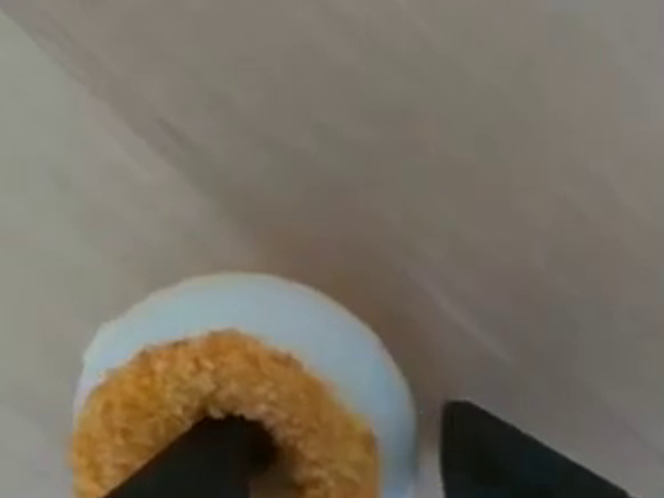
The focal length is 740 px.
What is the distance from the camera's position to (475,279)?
0.345ft

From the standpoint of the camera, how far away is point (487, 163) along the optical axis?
0.334ft

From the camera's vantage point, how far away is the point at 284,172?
10.6 centimetres

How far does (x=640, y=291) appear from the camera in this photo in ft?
0.34

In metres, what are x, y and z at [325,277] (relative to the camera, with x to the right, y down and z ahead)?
(-0.001, 0.004, 0.108)

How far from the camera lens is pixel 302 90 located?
0.10 meters

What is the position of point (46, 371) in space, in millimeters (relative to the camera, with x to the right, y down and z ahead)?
(-47, 20, 117)

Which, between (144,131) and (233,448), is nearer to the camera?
(233,448)

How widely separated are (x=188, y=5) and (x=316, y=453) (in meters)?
0.06

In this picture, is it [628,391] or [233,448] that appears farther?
[628,391]

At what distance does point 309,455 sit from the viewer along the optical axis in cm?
9.1

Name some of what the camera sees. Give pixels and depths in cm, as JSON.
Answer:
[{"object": "mini orange donut", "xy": [329, 439], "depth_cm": 9.0}]

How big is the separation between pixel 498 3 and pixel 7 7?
0.07 meters

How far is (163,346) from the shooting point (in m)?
0.09

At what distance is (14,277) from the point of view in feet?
0.38

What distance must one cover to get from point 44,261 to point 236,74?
0.137 ft

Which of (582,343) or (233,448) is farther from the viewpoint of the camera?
(582,343)

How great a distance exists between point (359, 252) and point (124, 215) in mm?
35
